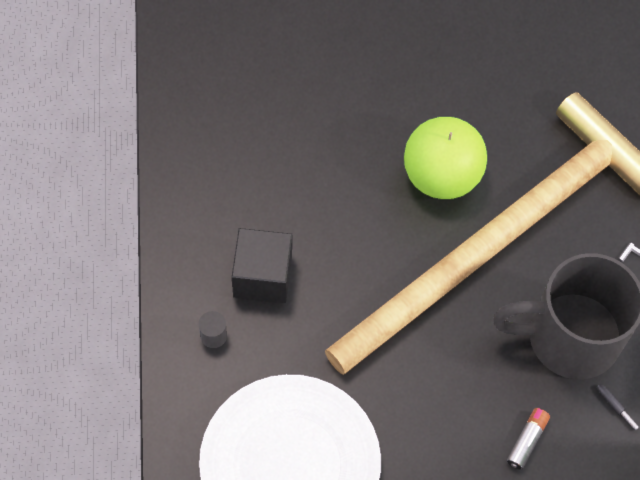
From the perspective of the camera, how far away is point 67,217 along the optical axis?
1.956 metres

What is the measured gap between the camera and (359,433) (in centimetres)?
108.2

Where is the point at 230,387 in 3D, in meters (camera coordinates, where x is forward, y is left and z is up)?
(1.109, 0.073, -0.120)

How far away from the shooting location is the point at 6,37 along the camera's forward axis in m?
2.083

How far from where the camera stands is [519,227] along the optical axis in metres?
1.153

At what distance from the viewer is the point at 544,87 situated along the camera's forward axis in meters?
1.238

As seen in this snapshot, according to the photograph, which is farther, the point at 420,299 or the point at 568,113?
the point at 568,113

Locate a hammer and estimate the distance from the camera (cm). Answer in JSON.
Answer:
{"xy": [498, 230], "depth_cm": 114.7}

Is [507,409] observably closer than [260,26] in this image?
Yes

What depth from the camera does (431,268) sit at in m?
1.137

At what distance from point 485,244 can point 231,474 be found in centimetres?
28.4

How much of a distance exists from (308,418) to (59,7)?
3.930ft

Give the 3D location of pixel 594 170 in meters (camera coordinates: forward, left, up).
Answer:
(1.180, -0.237, 0.060)

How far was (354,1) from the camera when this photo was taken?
127.3cm

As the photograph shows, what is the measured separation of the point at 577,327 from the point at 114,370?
884mm

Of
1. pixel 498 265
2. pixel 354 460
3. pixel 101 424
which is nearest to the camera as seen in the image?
pixel 354 460

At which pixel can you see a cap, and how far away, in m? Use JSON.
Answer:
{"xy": [212, 329], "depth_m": 1.102}

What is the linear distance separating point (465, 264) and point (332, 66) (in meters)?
0.235

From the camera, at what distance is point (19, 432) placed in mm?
1819
